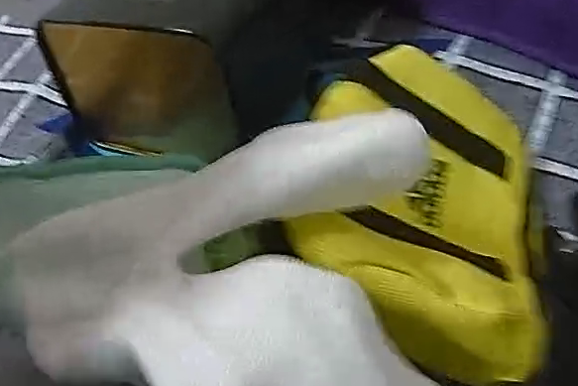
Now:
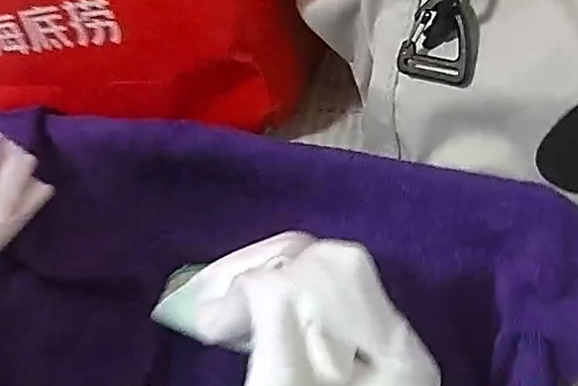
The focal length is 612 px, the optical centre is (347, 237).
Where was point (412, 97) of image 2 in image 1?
out of view
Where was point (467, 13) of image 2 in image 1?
out of view
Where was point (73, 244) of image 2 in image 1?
out of view
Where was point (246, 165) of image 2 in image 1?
out of view
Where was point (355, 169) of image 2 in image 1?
out of view
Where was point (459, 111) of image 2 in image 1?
out of view
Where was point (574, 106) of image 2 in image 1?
out of view
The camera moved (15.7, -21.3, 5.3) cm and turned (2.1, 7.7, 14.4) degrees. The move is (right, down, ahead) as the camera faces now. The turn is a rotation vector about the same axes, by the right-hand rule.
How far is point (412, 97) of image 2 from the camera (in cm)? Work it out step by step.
In image 1: out of view, so can't triangulate
Depth ≈ 25.6 cm
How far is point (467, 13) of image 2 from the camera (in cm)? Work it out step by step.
In image 1: out of view, so can't triangulate
Depth ≈ 23.3 cm
